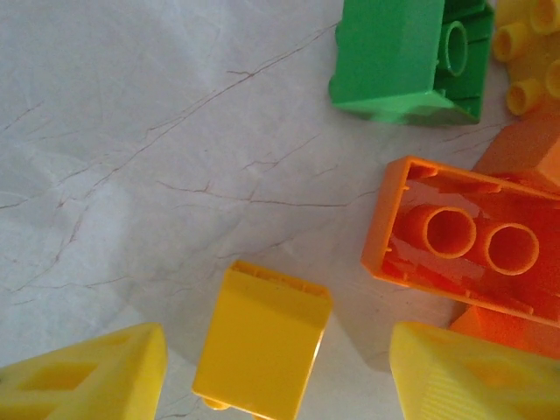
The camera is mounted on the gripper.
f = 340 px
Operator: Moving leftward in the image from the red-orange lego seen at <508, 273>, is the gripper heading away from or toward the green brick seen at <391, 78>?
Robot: toward
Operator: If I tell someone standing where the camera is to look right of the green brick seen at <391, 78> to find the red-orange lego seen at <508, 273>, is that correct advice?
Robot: yes
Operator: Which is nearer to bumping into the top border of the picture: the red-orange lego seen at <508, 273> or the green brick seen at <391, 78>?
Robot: the green brick
